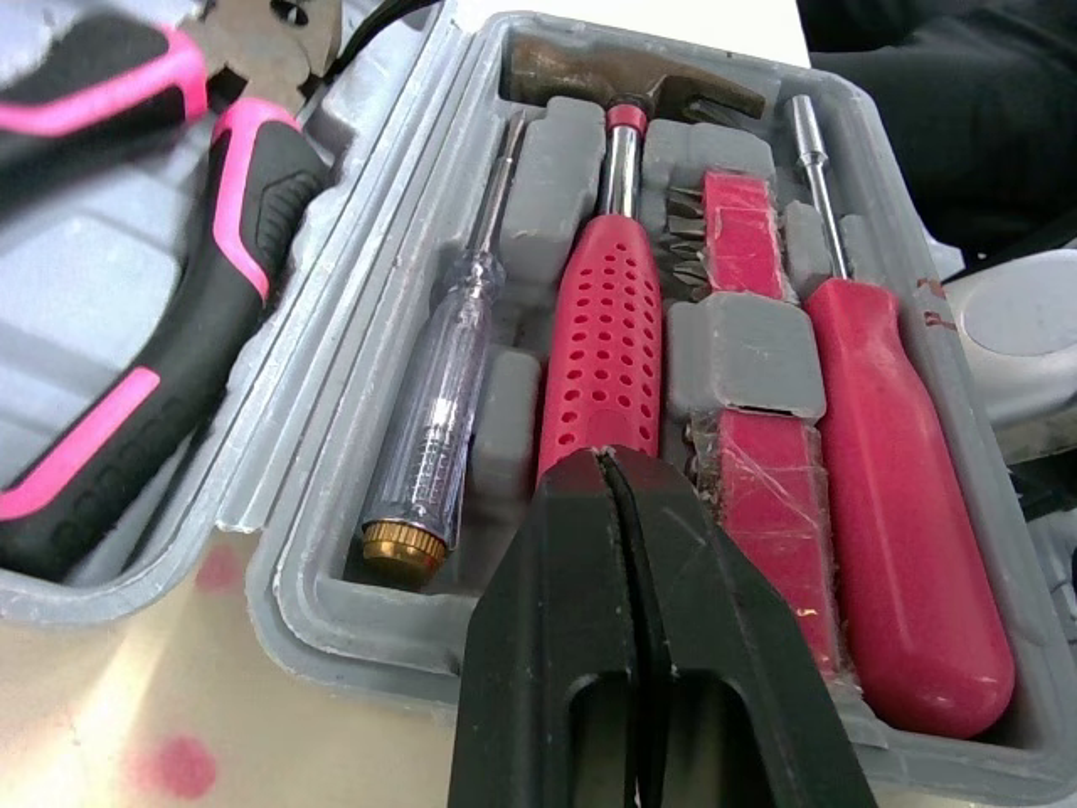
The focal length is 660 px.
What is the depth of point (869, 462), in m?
0.111
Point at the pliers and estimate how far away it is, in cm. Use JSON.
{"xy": [122, 76], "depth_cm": 13.3}
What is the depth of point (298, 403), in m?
0.104
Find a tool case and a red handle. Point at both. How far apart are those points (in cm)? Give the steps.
Tool case: at (281, 463), depth ~ 9.7 cm
Red handle: at (929, 648), depth ~ 9.1 cm
Offset across the image ~ 9.5 cm
Depth offset = 9.7 - 9.1 = 0.6 cm
Total distance = sqrt(offset across the image**2 + depth offset**2) = sqrt(9.5**2 + 0.6**2) = 9.5 cm
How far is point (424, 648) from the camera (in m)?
0.085
